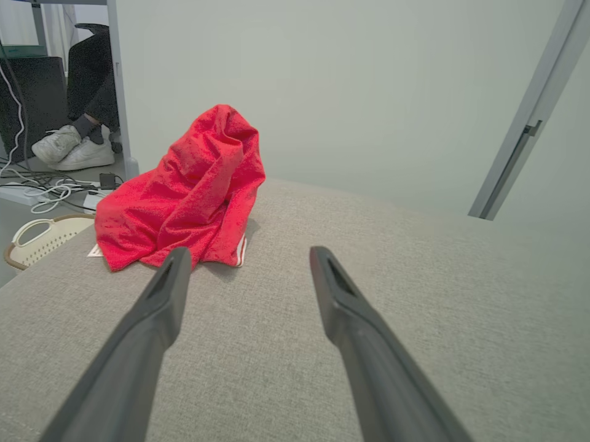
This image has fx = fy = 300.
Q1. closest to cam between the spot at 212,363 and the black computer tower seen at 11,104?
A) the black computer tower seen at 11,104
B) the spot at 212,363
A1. B

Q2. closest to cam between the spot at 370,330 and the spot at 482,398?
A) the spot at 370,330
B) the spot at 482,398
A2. A

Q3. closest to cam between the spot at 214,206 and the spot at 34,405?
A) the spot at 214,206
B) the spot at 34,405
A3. B

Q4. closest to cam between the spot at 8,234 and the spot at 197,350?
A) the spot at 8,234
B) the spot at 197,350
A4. B

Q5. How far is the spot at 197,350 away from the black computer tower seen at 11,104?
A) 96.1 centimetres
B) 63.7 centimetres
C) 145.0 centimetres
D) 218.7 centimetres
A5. C

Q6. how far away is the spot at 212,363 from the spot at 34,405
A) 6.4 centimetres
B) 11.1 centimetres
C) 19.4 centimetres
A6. B

